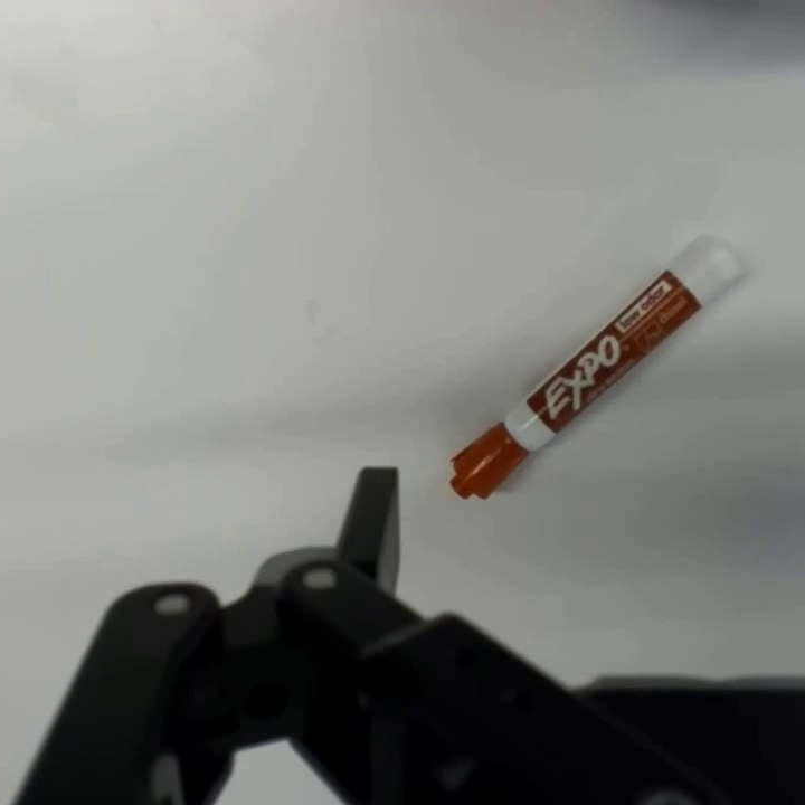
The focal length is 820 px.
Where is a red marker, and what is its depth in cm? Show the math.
Pixel: (706, 270)
Opposite edges: (453, 487), (728, 249)
Span in pixels = √((728 - 453)² + (487 - 249)²) = 364 px
Actual span ≈ 12.4 cm
Distance = focal length × actual span / span in pixels = 820 × 12.4 / 364 = 27.9 cm
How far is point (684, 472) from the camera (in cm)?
30.4
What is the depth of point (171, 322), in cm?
27.9
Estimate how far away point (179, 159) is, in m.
0.264
